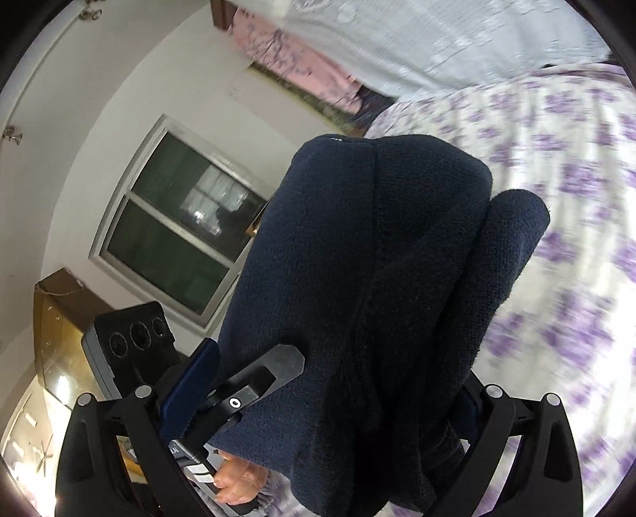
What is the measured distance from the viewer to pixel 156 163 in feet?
4.156

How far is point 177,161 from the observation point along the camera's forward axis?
1.318 meters

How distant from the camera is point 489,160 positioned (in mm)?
288

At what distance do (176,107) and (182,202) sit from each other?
2.193 feet

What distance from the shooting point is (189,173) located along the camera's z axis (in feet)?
4.505

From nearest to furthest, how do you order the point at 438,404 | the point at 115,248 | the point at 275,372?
1. the point at 438,404
2. the point at 275,372
3. the point at 115,248

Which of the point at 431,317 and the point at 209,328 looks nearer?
the point at 431,317

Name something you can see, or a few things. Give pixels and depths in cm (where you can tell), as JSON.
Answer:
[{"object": "window", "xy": [175, 226]}, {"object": "pink patterned cloth", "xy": [294, 64], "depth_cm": 97.9}]

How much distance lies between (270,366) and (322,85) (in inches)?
55.05

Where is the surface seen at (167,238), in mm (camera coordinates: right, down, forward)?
(-1071, -223, 1474)

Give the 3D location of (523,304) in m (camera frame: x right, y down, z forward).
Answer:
(0.188, 0.031, 0.167)

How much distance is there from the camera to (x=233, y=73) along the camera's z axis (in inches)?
42.91

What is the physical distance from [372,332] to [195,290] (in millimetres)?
1823

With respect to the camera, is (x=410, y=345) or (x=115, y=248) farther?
(x=115, y=248)

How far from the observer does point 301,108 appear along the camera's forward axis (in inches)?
50.61

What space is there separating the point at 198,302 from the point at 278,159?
3.851 ft

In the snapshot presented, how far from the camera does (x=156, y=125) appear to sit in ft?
3.724

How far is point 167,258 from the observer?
1516mm
